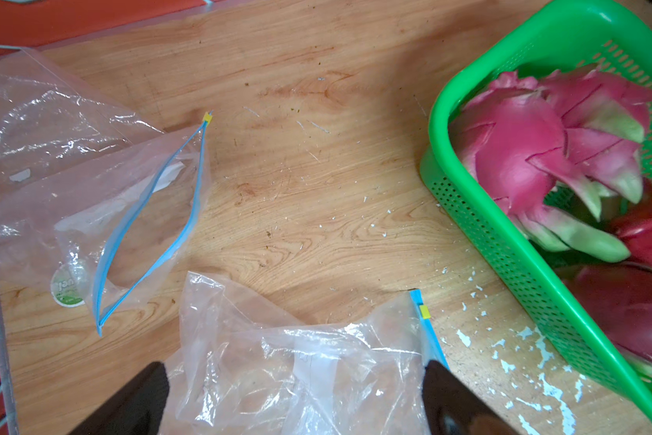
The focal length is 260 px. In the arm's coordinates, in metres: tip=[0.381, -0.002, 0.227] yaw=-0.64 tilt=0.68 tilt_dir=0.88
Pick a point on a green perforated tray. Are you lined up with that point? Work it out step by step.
Green perforated tray: at (576, 33)
Where the gripper would land if it went straight down: (284, 315)
Gap right in the image ≈ 0.324 m
Gap up in the image ≈ 0.285 m
Image right, in the arm's axes = (cos(yaw), sin(yaw)) = (cos(-0.64), sin(-0.64)) = (0.802, -0.597)
Image up, in the arm's axes = (-sin(yaw), cos(yaw)) = (0.597, 0.802)
Move = gap right * image right + gap up * image up = 0.324 * (0.802, -0.597) + 0.285 * (0.597, 0.802) = (0.430, 0.035) m
Goal = tip + move = (0.381, -0.002) + (0.430, 0.035) = (0.811, 0.033) m
Distance to move = sqrt(0.430^2 + 0.035^2) = 0.431 m
Lined up (within 0.02 m)? 0.431 >= 0.02, so no
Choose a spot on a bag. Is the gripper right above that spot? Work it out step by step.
Bag: at (44, 148)
Where the gripper would land if it went straight down: (284, 315)
Gap right in the image ≈ -0.291 m
Gap up in the image ≈ 0.183 m
Image right, in the arm's axes = (cos(yaw), sin(yaw)) = (cos(-0.64), sin(-0.64)) = (0.802, -0.597)
Image up, in the arm's axes = (-sin(yaw), cos(yaw)) = (0.597, 0.802)
Move = gap right * image right + gap up * image up = -0.291 * (0.802, -0.597) + 0.183 * (0.597, 0.802) = (-0.124, 0.320) m
Goal = tip + move = (0.381, -0.002) + (-0.124, 0.320) = (0.257, 0.318) m
Distance to move = sqrt((-0.124)^2 + 0.320^2) = 0.343 m
Lined up (within 0.02 m)? 0.343 >= 0.02, so no
